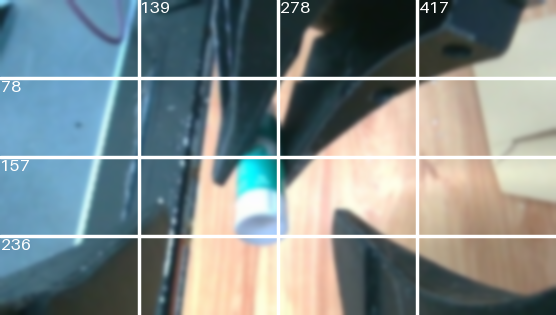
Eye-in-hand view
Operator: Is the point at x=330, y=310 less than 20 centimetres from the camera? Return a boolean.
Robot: False
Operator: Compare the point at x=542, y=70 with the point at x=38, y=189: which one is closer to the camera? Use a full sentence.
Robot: In the comparison between the point at x=542, y=70 and the point at x=38, y=189, the closer to the camera is the point at x=542, y=70.
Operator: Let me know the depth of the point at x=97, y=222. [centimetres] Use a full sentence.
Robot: The camera's distance to the point at x=97, y=222 comes out to 41.1 centimetres.
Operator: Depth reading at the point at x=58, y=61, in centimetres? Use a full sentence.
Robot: The point at x=58, y=61 appears at a camera distance of 56.6 centimetres.
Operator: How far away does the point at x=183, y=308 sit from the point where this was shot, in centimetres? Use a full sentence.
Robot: The range from the camera to the point at x=183, y=308 is 33.5 centimetres.
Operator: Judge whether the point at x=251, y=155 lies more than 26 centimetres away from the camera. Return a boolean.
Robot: False
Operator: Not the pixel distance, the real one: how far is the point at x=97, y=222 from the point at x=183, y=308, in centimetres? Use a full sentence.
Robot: The segment joining the point at x=97, y=222 and the point at x=183, y=308 has a length of 14.5 centimetres.
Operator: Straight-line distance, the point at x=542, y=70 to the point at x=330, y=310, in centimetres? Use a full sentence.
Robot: The Euclidean distance from the point at x=542, y=70 to the point at x=330, y=310 measures 22.3 centimetres.
